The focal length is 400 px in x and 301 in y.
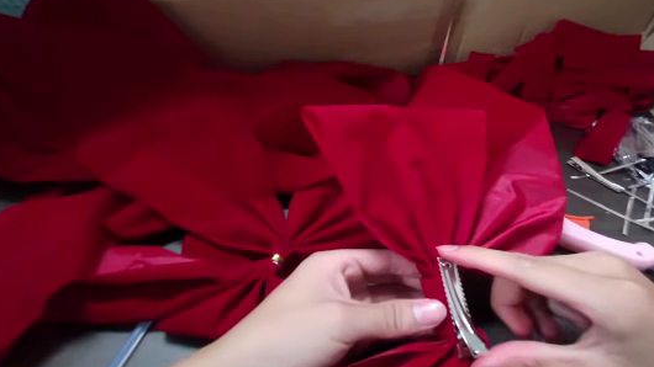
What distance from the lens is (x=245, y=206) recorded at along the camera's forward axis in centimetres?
32.5

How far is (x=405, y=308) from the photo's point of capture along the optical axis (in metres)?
0.21

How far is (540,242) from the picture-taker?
10.13 inches

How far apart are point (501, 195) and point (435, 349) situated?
0.12 metres

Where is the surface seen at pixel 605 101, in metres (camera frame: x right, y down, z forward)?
(0.324, -0.125, 0.411)

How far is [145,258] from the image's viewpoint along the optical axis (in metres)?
0.30

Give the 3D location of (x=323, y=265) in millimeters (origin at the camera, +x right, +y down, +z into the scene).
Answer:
(0, 58, 235)

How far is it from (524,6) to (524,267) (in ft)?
1.42

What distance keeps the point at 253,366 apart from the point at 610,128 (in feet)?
1.43

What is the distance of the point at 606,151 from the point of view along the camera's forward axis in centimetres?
38.0

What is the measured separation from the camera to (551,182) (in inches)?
10.63

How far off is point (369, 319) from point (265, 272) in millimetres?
107

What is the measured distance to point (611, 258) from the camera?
180mm

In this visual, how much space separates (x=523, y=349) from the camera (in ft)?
0.61

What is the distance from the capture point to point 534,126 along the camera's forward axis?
277 millimetres

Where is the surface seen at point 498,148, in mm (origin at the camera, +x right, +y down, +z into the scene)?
(121, -33, 264)

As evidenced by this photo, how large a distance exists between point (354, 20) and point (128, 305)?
15.56 inches
